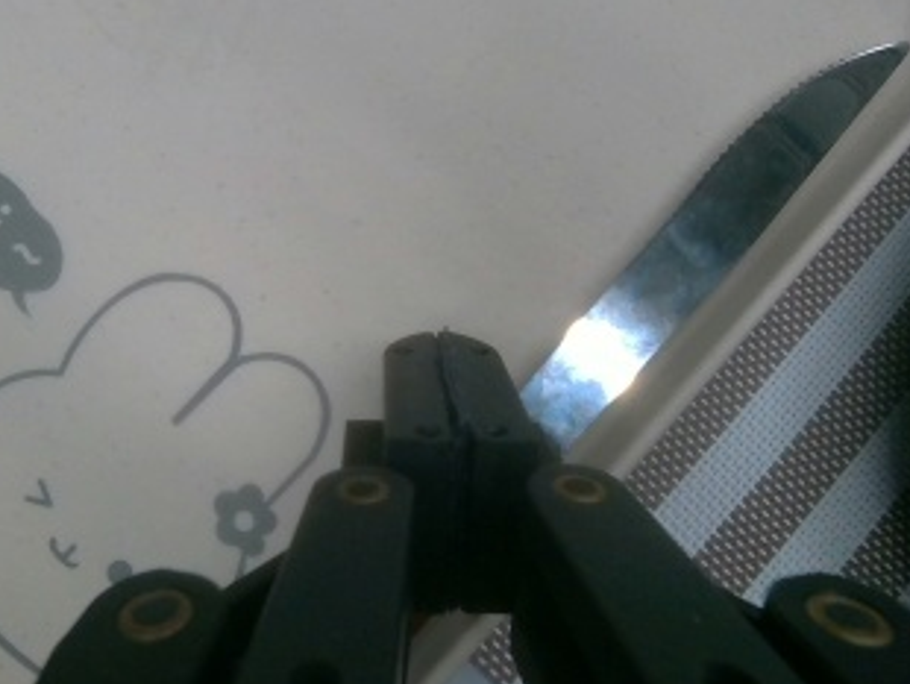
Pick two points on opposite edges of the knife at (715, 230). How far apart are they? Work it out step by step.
Physical size ≈ 1.6 cm
Endpoints: (684, 202), (743, 255)
Apparent size = sqrt((743 - 684)^2 + (255 - 202)^2) = 79 px
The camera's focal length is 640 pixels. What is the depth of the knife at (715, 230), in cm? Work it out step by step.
Distance from the camera = focal length * physical size / apparent size = 640 * 1.6 / 79 = 13.0 cm
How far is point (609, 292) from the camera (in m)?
0.124
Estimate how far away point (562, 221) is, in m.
0.126
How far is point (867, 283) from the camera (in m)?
0.127
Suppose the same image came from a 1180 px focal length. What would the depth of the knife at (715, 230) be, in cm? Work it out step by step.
Distance from the camera = focal length * physical size / apparent size = 1180 * 1.6 / 79 = 23.9 cm
